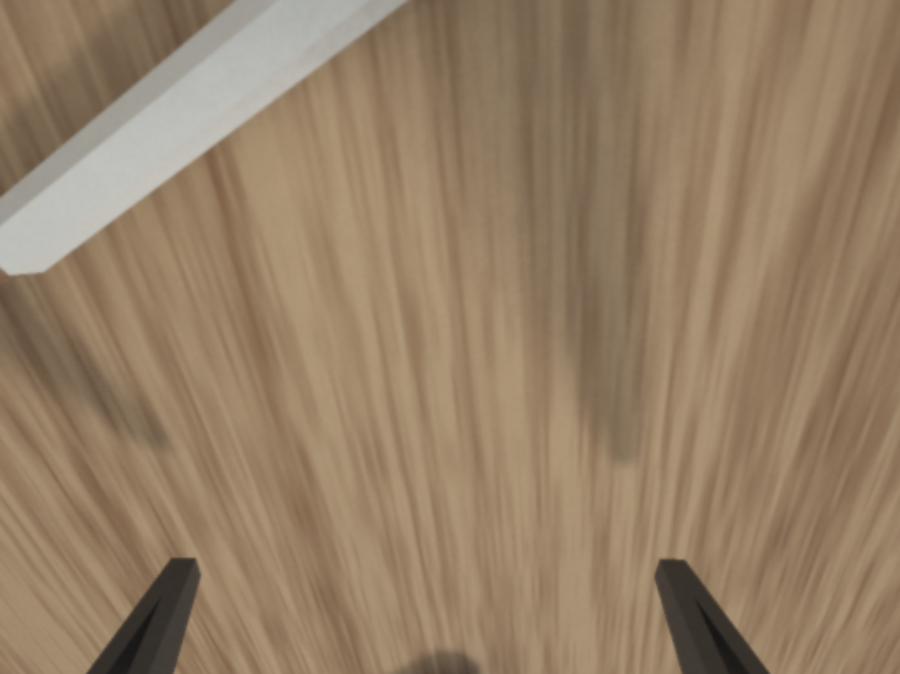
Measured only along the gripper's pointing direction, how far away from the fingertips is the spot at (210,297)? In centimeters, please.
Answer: 1.4 cm
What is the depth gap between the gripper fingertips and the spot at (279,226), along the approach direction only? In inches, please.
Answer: 0.5 in
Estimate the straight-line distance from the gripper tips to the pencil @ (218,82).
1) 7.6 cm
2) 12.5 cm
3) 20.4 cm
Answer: 1
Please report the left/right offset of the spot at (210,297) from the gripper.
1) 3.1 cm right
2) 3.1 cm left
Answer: 2
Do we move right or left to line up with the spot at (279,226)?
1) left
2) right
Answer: 1
